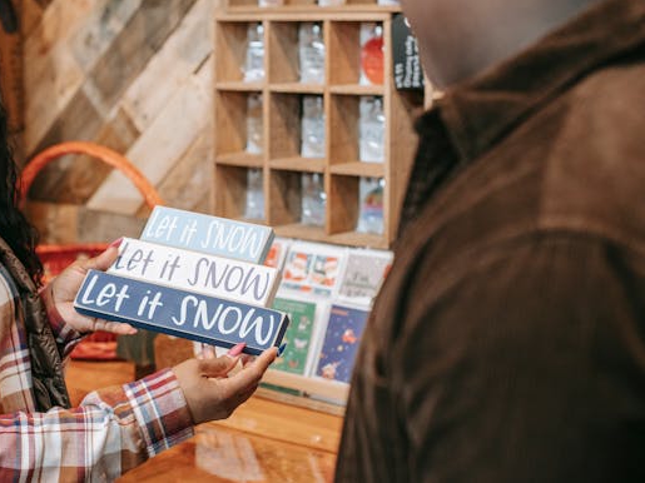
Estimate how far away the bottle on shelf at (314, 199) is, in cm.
279.1
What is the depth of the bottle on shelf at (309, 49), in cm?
272.1
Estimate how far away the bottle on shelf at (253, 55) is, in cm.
280.5
